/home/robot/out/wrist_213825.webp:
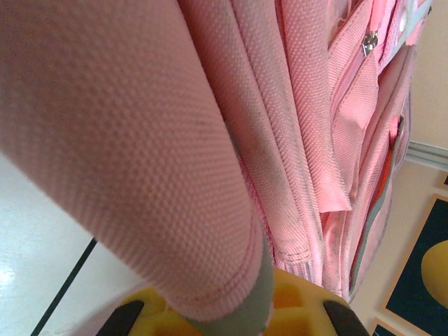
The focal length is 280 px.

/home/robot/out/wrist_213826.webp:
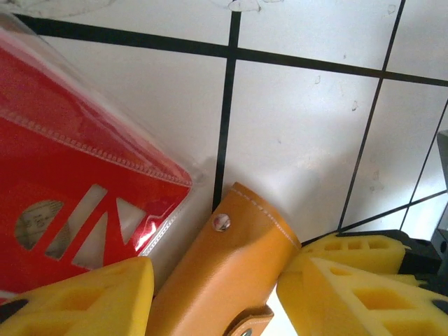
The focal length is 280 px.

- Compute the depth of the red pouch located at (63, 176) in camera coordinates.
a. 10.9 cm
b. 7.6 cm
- b
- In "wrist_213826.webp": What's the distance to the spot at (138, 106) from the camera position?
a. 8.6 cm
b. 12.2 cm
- a
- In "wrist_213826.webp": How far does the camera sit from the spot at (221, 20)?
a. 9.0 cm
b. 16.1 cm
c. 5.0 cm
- a
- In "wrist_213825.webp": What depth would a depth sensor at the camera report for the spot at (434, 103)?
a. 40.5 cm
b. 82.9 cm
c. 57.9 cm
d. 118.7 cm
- c
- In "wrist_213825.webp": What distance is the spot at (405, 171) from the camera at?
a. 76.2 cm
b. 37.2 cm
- a
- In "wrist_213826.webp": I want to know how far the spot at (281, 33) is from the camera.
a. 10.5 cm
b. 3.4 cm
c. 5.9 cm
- a
